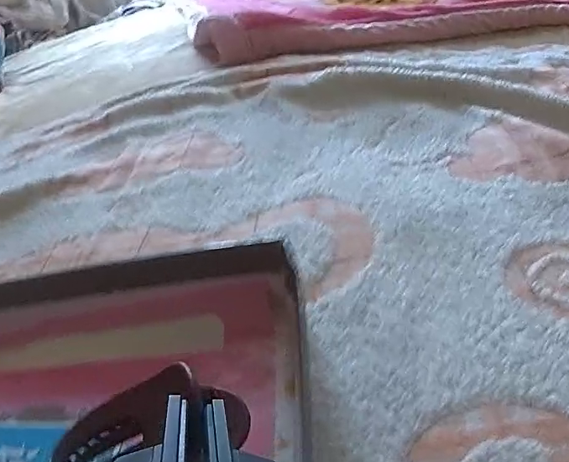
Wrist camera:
Depth-wise, how much farther is the point at [202, 217] than the point at [75, 443] (centimetres)?
=> 21.8
Depth-wise, how much farther is the point at [94, 14] than the point at [71, 228] (centimetres)?
=> 187.1
Depth-wise, how much farther is the point at [540, 58] than the point at [414, 350] (centimetres)?
=> 27.2
Please report the distance between the lens and the point at [377, 214]. Report lengths in centimetres.
=> 31.6
How far is the point at [377, 214] away from the point at [75, 443] (centimetres)?
=> 22.8
What is the Euclidean distance between the point at [202, 217] and the point at [540, 58] (centimetres)?
=> 41.2
